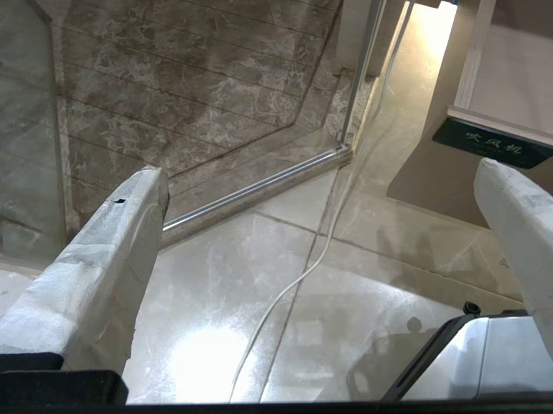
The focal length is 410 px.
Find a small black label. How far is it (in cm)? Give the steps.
Pixel: (495, 144)
Edges: (438, 128), (545, 160)
Size in the image = sqrt((545 - 438)^2 + (160 - 128)^2) = 112 px
Real size ≈ 9.2 cm
Depth = focal length * real size / size in the image = 410 * 9.2 / 112 = 33.7 cm
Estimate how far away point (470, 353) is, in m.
0.469
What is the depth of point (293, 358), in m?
0.660
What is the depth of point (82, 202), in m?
0.710
